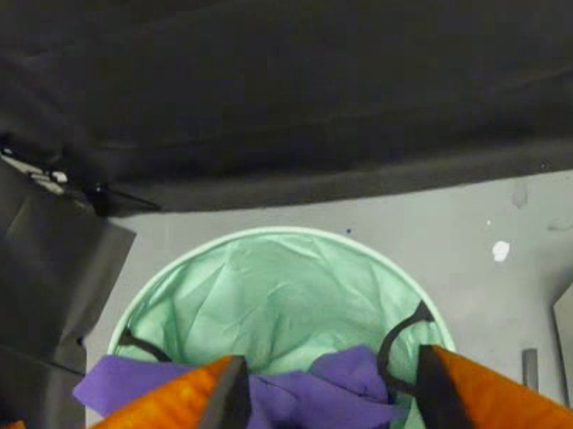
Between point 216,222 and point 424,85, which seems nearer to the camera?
point 424,85

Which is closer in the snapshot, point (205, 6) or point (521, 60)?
point (205, 6)

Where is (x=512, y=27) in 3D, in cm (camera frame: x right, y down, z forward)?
(39.9, -36.8, 66.8)

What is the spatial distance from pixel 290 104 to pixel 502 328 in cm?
71.9

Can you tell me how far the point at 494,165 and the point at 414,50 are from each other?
0.46 metres

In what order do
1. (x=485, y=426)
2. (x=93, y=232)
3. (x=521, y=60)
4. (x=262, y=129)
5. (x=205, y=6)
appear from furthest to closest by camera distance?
(x=93, y=232)
(x=262, y=129)
(x=521, y=60)
(x=205, y=6)
(x=485, y=426)

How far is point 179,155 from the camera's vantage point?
3.100 ft

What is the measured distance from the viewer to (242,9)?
0.64m

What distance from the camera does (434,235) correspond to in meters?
1.10

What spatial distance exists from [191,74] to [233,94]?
9.4 centimetres

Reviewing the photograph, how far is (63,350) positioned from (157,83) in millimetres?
820

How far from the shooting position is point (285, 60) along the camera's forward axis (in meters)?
0.74

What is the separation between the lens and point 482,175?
3.499 feet

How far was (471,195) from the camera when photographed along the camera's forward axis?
111.7 cm

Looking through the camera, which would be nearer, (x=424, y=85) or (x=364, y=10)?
(x=364, y=10)

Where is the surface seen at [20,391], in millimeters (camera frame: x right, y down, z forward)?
(-643, 500, 890)

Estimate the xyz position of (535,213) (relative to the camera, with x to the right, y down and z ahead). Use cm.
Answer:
(62.6, 1.1, 102.9)

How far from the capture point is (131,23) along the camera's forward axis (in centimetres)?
64.4

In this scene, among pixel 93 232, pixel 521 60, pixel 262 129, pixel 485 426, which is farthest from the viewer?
pixel 93 232

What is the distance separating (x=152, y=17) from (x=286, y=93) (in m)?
0.29

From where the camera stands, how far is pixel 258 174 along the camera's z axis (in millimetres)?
1033

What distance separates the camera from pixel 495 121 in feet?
2.91

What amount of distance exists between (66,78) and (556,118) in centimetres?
102.4
